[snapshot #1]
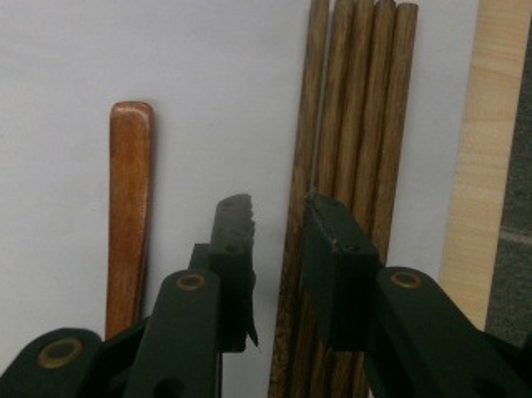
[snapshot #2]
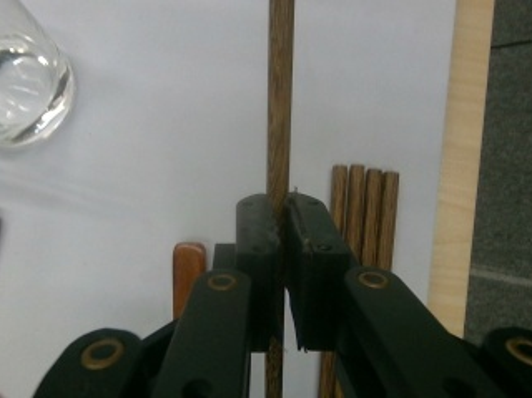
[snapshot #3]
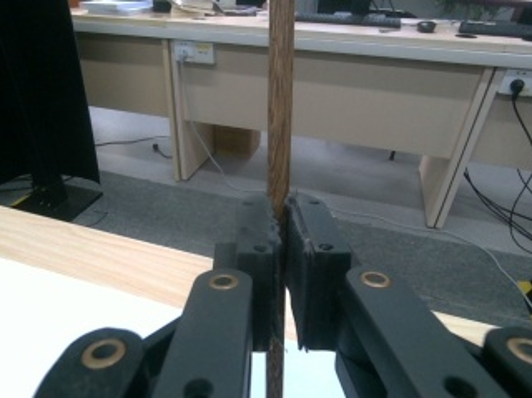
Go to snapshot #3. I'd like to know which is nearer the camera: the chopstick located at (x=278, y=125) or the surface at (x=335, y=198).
the chopstick located at (x=278, y=125)
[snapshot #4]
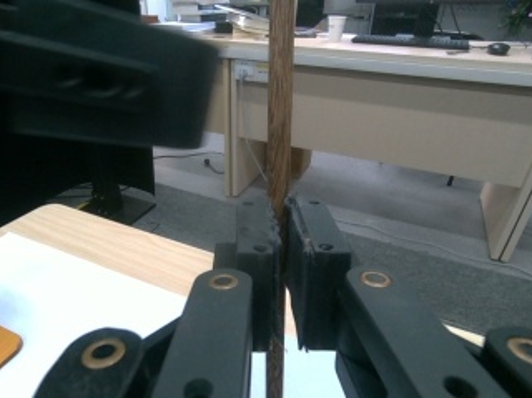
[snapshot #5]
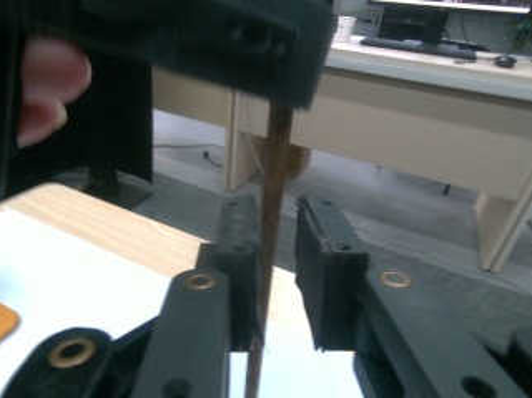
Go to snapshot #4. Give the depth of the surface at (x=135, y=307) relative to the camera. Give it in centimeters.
34.8 cm
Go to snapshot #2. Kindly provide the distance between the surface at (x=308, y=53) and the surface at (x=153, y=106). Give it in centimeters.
8.8 cm
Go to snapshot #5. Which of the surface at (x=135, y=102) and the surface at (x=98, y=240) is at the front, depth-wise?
the surface at (x=98, y=240)
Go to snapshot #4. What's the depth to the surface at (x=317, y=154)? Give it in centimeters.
238.9 cm
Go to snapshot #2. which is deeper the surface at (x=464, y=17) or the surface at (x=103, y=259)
the surface at (x=464, y=17)
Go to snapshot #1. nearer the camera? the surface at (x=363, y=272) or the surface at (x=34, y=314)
the surface at (x=363, y=272)
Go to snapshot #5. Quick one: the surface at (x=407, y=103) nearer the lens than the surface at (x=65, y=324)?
nope
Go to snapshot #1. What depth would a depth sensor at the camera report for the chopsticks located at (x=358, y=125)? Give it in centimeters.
12.5 cm
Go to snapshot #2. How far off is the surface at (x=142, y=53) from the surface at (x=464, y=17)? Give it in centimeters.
18.9 cm
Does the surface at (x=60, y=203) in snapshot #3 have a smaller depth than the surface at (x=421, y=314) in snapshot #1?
nope
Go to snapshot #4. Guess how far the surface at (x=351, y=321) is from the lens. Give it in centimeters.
6.9 cm
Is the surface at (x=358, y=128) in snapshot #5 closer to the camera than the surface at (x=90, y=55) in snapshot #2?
nope
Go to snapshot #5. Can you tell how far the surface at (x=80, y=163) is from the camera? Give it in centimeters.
162.2 cm
